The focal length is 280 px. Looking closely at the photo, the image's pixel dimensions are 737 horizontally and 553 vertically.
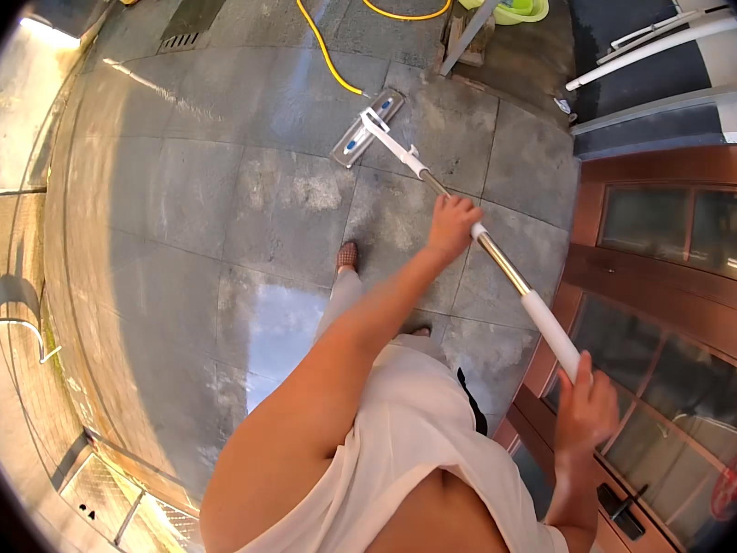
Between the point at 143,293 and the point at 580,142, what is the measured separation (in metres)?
2.69

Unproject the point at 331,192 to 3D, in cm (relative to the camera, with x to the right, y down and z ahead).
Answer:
(-17.2, -38.2, 125.8)

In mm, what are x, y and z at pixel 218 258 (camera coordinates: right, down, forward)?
(-774, -84, 1312)

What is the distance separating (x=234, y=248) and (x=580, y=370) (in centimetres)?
142.3

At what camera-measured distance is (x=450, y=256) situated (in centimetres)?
47.0

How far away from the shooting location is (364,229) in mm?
1292

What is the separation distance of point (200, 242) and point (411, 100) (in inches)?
50.10

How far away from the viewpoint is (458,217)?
46.8 centimetres

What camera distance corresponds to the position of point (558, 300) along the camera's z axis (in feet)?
4.37

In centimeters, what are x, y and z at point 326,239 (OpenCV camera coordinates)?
(-19.3, -16.8, 129.4)

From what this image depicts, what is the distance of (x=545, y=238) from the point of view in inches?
51.03

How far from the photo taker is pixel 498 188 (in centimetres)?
125.2

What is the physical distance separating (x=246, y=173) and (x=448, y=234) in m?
1.14

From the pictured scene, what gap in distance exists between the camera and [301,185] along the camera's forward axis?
1.25 m

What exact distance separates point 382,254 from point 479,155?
687mm

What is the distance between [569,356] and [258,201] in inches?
52.16

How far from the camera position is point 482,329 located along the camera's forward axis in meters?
1.40

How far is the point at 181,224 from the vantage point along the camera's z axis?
1259 mm
